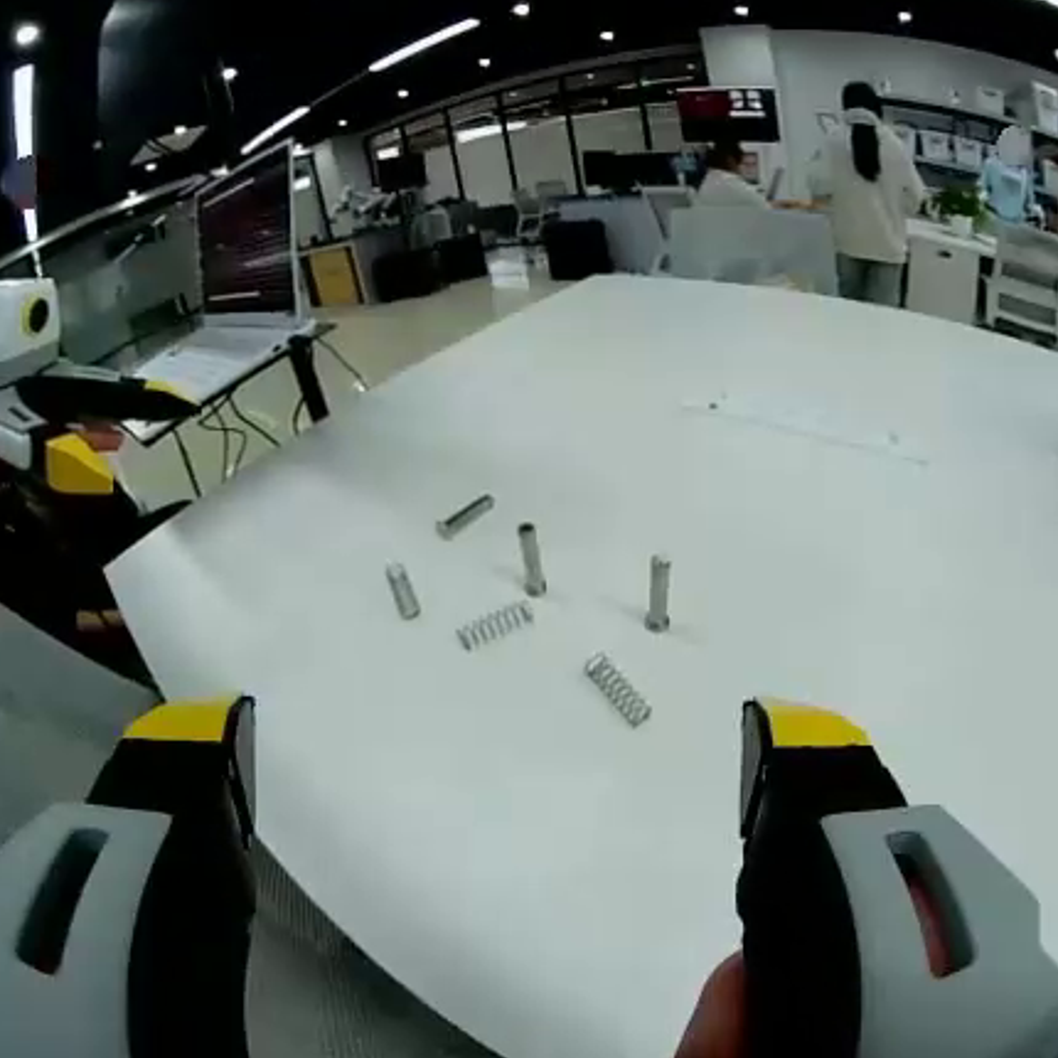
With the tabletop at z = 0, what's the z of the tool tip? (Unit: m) 0.153 meters
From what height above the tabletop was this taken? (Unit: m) 0.272 meters
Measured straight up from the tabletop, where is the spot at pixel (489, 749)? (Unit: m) 0.000 meters
